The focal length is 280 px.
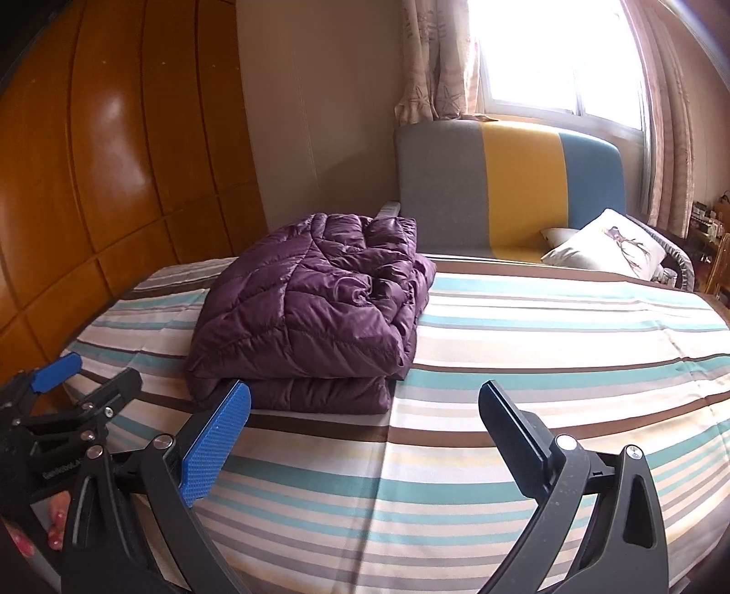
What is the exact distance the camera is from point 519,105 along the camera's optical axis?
1.00 m

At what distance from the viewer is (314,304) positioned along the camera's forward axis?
22.6 centimetres

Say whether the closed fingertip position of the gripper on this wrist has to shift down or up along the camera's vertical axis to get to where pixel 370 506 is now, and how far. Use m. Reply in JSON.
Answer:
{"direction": "down", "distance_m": 0.110}

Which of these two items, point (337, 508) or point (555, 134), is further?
point (555, 134)

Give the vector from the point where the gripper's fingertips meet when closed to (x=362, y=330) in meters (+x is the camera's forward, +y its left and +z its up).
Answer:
(0.085, 0.003, 0.016)

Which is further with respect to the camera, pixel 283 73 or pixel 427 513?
pixel 283 73

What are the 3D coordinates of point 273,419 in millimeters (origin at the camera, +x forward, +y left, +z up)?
(242, 86, -110)

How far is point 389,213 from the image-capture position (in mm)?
953

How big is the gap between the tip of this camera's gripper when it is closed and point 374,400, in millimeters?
116

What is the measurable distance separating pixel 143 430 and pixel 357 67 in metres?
1.59

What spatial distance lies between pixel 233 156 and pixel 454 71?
1.21 m

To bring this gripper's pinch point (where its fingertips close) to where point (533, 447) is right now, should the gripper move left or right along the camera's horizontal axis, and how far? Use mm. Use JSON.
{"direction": "right", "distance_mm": 50}

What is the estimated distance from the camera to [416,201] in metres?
1.08

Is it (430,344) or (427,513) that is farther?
(430,344)

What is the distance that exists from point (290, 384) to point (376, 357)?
0.09m

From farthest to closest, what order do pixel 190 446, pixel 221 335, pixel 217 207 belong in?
1. pixel 217 207
2. pixel 221 335
3. pixel 190 446

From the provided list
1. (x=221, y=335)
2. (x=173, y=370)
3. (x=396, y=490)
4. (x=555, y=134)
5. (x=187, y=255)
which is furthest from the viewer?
(x=187, y=255)

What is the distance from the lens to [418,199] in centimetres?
107.3

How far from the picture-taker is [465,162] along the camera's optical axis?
0.97m

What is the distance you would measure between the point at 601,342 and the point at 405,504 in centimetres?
31.6

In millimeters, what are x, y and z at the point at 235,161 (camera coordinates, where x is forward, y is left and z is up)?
(1309, 723, 796)

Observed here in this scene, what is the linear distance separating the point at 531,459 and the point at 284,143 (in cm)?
170.2

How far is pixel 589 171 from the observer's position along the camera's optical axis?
0.82 metres

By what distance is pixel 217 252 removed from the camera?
1.28 m

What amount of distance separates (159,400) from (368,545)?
0.960ft

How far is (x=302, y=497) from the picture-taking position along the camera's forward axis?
17.4 centimetres

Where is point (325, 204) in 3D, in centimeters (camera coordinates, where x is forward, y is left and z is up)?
(152.5, 22.2, 56.1)
